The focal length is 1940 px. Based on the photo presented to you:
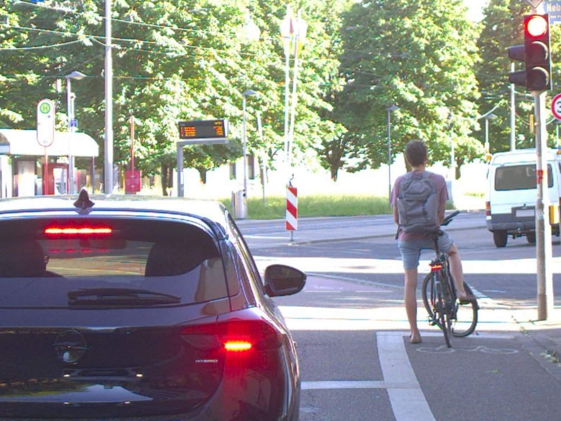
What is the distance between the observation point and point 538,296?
25113 millimetres

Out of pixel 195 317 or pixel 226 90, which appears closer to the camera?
pixel 195 317

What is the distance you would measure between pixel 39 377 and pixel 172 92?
69.2m

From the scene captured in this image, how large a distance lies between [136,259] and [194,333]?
45 cm

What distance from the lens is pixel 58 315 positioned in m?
6.98

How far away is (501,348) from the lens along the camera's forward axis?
17437 mm

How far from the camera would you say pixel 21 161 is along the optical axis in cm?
5879

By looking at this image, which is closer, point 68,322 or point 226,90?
point 68,322

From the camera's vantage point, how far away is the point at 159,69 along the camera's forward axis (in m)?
75.0

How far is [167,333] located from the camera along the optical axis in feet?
22.9

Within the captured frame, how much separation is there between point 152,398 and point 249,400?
0.37m

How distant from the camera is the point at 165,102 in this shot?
76.1m

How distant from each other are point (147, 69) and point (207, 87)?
4.39m

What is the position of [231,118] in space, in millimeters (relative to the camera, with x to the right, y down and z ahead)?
(-1933, -3650, 77166)

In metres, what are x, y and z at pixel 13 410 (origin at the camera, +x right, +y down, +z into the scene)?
(-0.96, 0.71, 6.92)

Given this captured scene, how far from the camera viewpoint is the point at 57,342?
6961 millimetres

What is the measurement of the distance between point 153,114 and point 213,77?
4418mm

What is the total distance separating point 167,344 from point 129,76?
195 feet

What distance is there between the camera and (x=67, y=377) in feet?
22.8

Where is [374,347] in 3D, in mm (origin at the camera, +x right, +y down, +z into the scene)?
(844, 1230, 17467)
